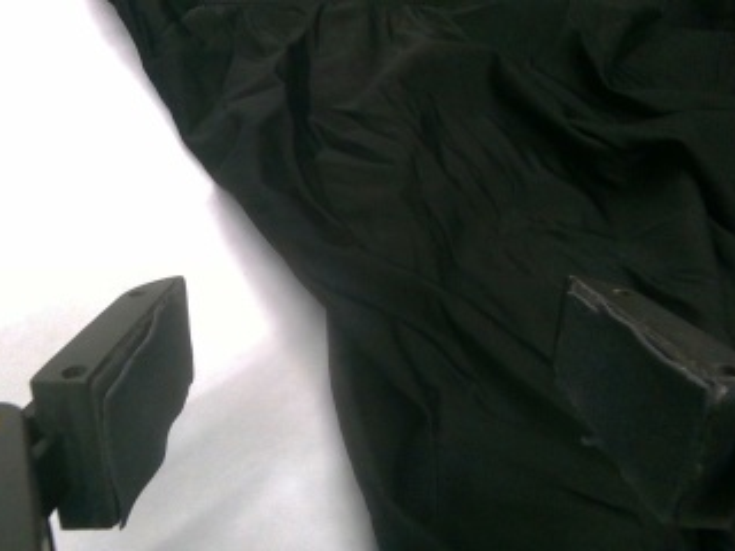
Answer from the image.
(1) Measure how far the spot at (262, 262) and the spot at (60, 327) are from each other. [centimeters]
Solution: 5.9 centimetres
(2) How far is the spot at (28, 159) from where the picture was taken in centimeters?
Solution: 15.0 centimetres
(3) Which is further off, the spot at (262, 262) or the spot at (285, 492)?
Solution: the spot at (262, 262)
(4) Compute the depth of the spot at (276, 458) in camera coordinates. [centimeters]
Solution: 12.7 centimetres
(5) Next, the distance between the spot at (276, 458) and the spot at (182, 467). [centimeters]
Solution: 2.3 centimetres
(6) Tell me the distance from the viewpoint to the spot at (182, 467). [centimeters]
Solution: 11.9 centimetres
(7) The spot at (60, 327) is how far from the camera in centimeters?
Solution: 12.7 centimetres
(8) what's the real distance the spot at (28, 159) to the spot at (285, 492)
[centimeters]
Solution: 12.9 centimetres
